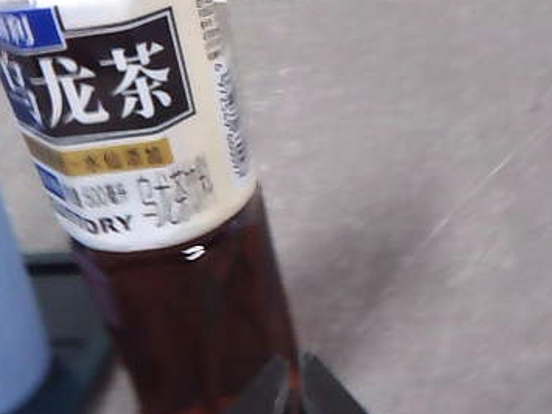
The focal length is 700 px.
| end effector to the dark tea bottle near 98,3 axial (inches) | 2.0 |
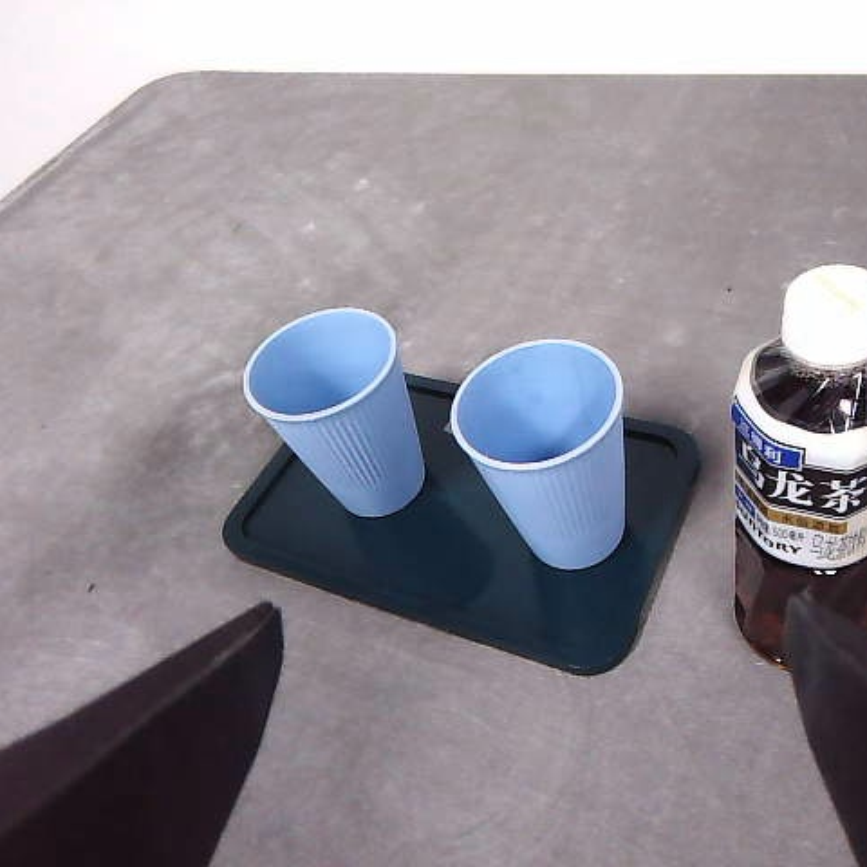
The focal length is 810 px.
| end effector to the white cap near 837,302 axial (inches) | 5.6 |
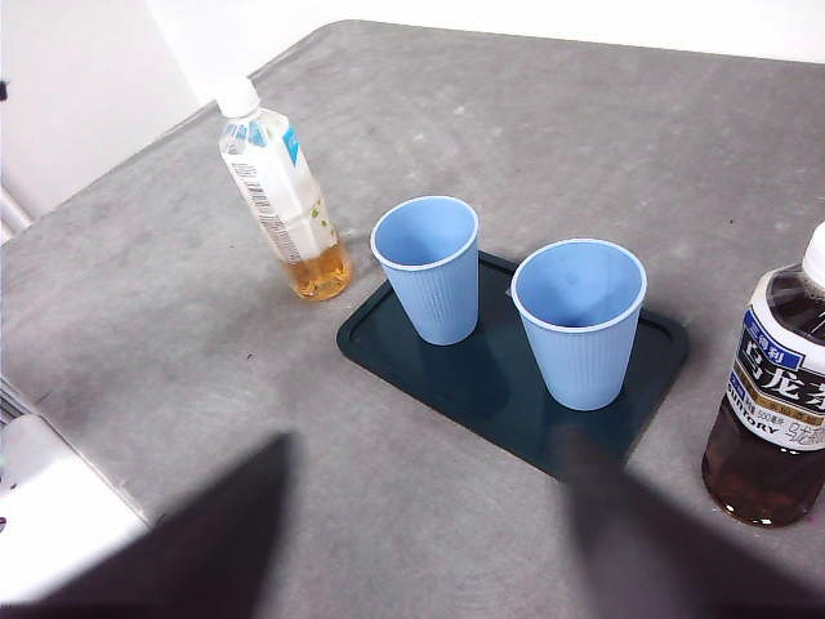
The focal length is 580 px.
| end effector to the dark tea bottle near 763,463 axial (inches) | 6.0 |
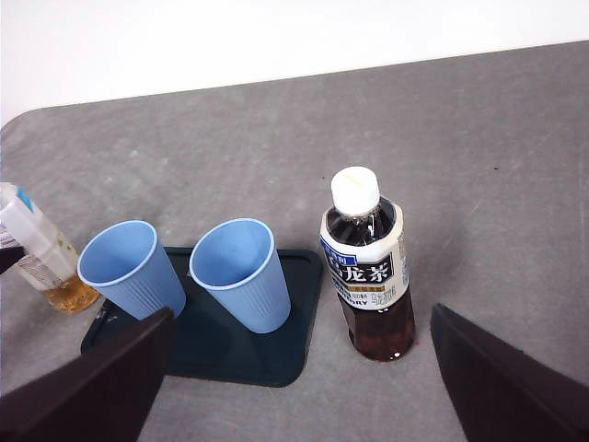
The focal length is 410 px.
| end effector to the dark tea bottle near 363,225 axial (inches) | 6.0 |
